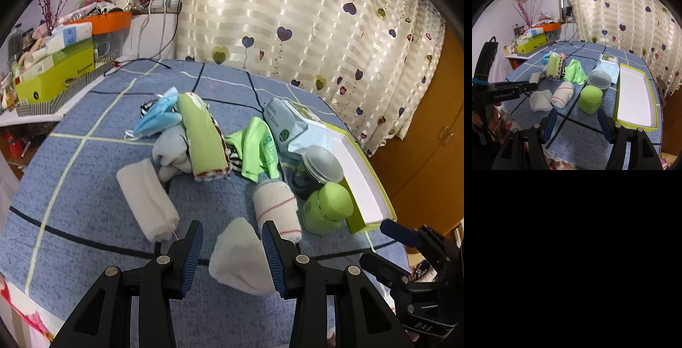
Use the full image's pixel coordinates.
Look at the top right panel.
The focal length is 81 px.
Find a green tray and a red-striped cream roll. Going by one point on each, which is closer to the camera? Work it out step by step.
Green tray: pixel (636, 94), depth ~ 24.2 cm
Red-striped cream roll: pixel (563, 96), depth ~ 20.1 cm
Depths: 20.1 < 24.2
Closer to the camera: red-striped cream roll
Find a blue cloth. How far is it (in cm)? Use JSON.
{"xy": [583, 141], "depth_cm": 15.8}
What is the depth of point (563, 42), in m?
0.647
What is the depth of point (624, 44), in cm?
54.8
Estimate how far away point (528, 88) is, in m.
0.150
